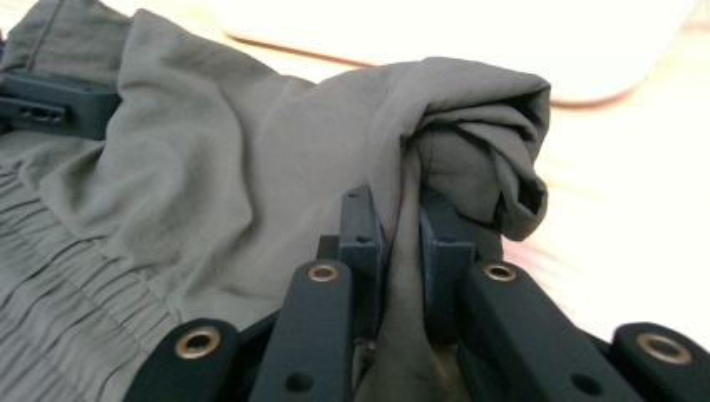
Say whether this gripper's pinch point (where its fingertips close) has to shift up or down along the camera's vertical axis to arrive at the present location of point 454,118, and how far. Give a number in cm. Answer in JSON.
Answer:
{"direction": "up", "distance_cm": 3.0}

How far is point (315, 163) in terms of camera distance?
15.6 cm

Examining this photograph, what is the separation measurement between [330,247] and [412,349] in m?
0.030

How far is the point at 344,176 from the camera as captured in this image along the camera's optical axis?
0.145 metres

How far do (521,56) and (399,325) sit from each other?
0.565 feet

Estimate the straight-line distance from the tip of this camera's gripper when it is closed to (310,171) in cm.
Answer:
5.5

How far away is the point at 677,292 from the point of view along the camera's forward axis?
0.122 meters

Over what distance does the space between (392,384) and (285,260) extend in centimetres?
6.2

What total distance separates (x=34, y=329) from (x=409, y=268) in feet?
0.451

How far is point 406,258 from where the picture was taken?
0.088 meters

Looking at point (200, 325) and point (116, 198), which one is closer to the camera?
point (200, 325)

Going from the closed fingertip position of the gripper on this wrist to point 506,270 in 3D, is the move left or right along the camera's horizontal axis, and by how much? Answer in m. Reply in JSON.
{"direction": "right", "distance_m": 0.022}

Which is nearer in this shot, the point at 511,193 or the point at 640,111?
the point at 511,193

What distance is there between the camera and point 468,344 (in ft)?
0.243

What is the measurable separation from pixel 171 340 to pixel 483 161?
82mm

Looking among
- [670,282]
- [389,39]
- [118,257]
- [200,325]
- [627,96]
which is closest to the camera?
[200,325]

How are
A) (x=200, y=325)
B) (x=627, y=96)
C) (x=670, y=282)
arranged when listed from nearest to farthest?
(x=200, y=325), (x=670, y=282), (x=627, y=96)

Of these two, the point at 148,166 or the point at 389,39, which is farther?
the point at 389,39

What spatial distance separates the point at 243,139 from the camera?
0.561 feet

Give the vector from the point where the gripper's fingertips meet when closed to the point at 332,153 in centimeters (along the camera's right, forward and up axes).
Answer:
(-1.8, 4.1, 2.9)

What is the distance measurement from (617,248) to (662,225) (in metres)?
0.020

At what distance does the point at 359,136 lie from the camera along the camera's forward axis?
0.149 metres

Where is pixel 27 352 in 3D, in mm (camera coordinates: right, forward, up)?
(-111, 123, -51)

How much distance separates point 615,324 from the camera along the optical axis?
120mm

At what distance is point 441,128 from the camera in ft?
0.320

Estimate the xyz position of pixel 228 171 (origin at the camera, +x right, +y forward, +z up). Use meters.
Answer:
(-0.056, 0.163, 0.014)

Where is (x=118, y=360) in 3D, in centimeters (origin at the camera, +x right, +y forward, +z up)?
(-7.7, 11.7, -5.2)
